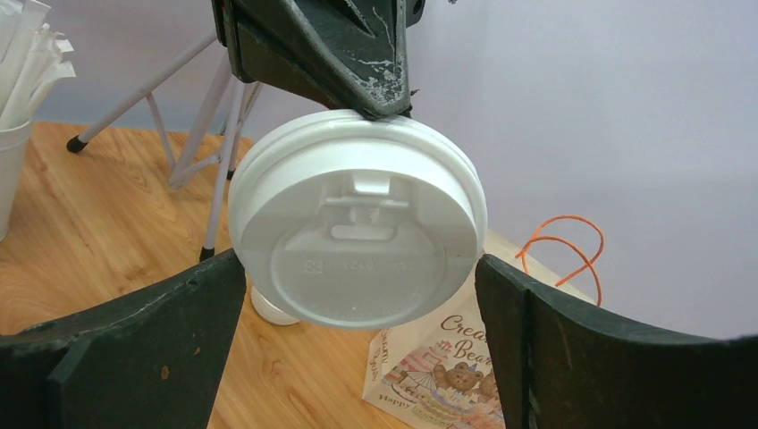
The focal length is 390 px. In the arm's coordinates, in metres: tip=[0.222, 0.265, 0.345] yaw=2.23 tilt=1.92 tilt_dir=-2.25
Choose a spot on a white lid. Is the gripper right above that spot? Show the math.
White lid: pixel (358, 209)
Where the gripper would land: below the picture
Gap right in the picture: about -0.018 m
Gap up in the picture: about -0.030 m, after correcting for the viewing angle (in raw pixels, the point is above the landing spot)
Picture right, in the arm's axes = (cos(yaw), sin(yaw)) = (cos(2.23), sin(2.23)) = (-0.612, 0.790)
Picture up, in the arm's axes = (-sin(yaw), cos(yaw)) = (-0.790, -0.612)
Move = gap right * picture right + gap up * picture up = -0.018 * (-0.612, 0.790) + (-0.030) * (-0.790, -0.612) = (0.035, 0.004) m
Target = tip + move = (0.222, 0.265) + (0.035, 0.004) = (0.257, 0.269) m
Distance to move = sqrt(0.035^2 + 0.004^2) = 0.035 m
Lined up (within 0.02 m)? 0.035 >= 0.02, so no
